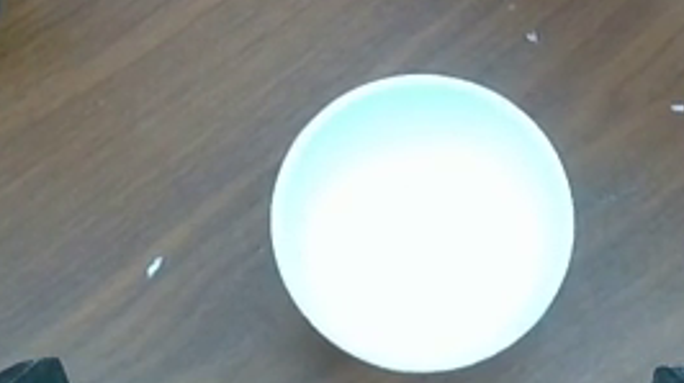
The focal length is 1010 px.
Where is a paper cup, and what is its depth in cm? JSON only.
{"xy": [423, 222], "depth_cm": 30.1}
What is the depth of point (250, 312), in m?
0.376
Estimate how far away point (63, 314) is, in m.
0.373
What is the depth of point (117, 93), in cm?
39.2
